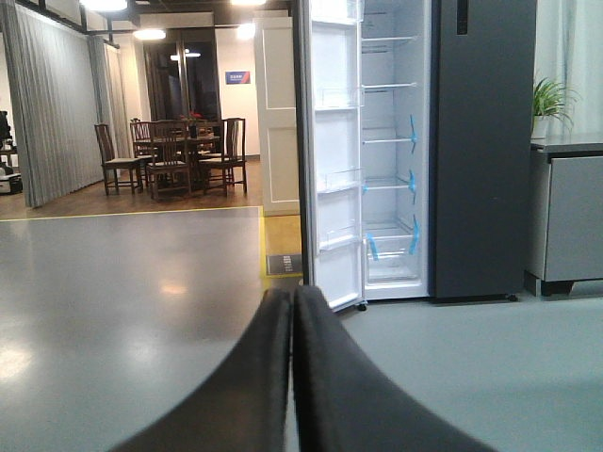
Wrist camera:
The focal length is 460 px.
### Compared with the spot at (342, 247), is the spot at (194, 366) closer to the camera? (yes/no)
yes

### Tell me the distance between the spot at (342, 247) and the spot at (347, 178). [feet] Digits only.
1.1

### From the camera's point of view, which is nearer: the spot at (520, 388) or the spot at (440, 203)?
spot at (520, 388)

